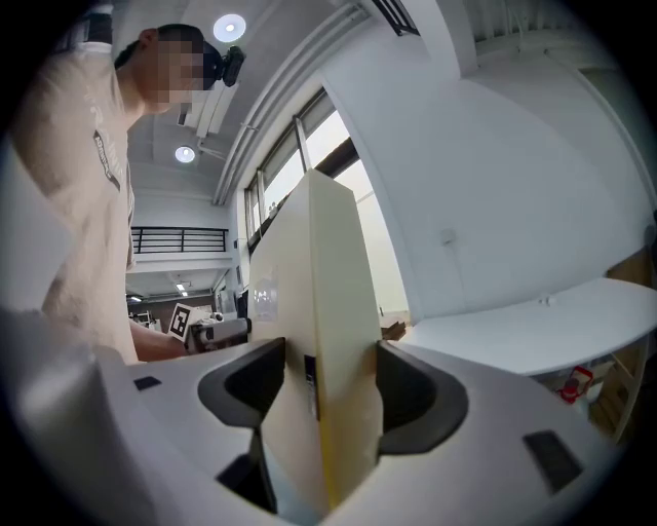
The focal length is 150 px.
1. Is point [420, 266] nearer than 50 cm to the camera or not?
No
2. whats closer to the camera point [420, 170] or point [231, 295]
Point [420, 170]
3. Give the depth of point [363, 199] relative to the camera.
163.9 cm
